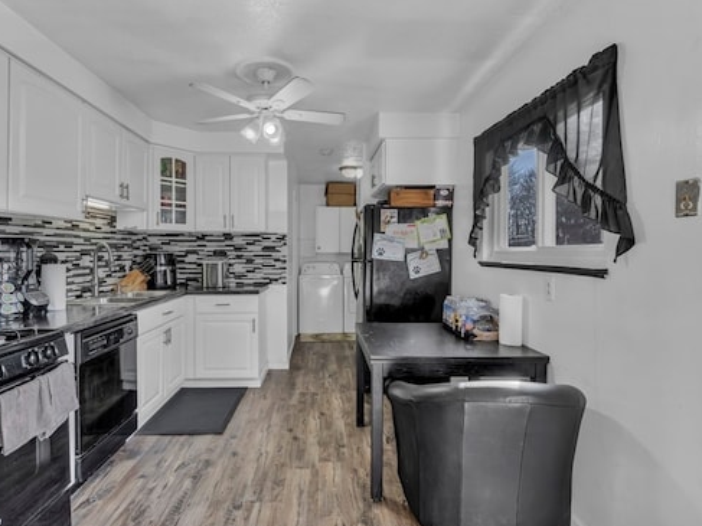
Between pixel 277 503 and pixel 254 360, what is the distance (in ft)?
5.51

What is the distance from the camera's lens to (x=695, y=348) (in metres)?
1.26

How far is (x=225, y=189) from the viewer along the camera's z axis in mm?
3827

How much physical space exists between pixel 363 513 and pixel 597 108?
2041mm

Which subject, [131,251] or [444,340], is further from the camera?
[131,251]

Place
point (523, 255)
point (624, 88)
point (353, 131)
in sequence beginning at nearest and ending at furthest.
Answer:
1. point (624, 88)
2. point (523, 255)
3. point (353, 131)

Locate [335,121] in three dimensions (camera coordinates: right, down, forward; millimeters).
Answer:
(-102, -862, 2466)

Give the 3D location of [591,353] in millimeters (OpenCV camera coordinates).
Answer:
(954, 360, 1698)

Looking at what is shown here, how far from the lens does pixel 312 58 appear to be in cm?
230

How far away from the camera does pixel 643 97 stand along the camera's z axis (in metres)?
1.43

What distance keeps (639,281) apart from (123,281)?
346 cm

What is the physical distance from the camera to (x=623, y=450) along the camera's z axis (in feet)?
5.07

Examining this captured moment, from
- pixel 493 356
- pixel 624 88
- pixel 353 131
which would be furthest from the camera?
pixel 353 131

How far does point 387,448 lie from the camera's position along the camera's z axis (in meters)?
2.62

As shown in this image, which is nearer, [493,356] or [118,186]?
[493,356]

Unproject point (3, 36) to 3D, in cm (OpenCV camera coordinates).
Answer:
(-161, -105, 177)

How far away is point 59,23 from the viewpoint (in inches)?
75.9

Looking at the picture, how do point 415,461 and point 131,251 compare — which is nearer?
point 415,461

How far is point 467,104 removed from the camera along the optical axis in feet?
9.77

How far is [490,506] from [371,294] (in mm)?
1907

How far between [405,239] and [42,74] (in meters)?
2.51

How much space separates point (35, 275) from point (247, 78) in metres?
1.73

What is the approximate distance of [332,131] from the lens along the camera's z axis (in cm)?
366
